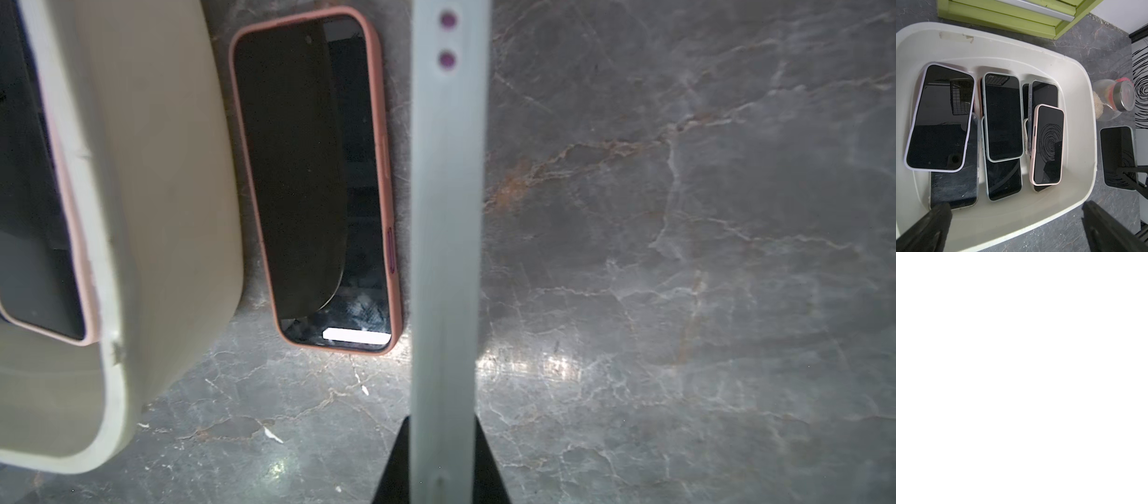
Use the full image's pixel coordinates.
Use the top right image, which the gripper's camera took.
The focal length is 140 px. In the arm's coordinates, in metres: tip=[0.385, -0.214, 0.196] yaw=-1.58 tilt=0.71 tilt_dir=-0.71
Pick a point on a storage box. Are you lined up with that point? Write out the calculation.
Storage box: at (898, 87)
Spot straight below the gripper: (969, 164)
Gap right in the image ≈ -0.090 m
Gap up in the image ≈ 0.101 m
Image right, in the arm's axes = (cos(yaw), sin(yaw)) = (cos(-1.58), sin(-1.58)) = (-0.009, -1.000)
Image up, in the arm's axes = (-sin(yaw), cos(yaw)) = (1.000, -0.009)
Move = gap right · image right + gap up · image up = -0.090 · (-0.009, -1.000) + 0.101 · (1.000, -0.009) = (0.102, 0.089) m
Target = tip + move = (0.385, -0.214) + (0.102, 0.089) = (0.487, -0.125) m
Distance to move = √(0.102² + 0.089²) = 0.135 m
Lined up (within 0.02 m)? 0.135 ≥ 0.02, so no
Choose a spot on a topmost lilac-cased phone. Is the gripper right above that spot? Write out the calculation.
Topmost lilac-cased phone: at (940, 118)
Spot straight below the gripper: (969, 164)
Gap right in the image ≈ -0.045 m
Gap up in the image ≈ 0.071 m
Image right, in the arm's axes = (cos(yaw), sin(yaw)) = (cos(-1.58), sin(-1.58)) = (-0.009, -1.000)
Image up, in the arm's axes = (-sin(yaw), cos(yaw)) = (1.000, -0.009)
Move = gap right · image right + gap up · image up = -0.045 · (-0.009, -1.000) + 0.071 · (1.000, -0.009) = (0.071, 0.044) m
Target = tip + move = (0.385, -0.214) + (0.071, 0.044) = (0.456, -0.170) m
Distance to move = √(0.071² + 0.044²) = 0.084 m
Lined up (within 0.02 m)? 0.084 ≥ 0.02, so no
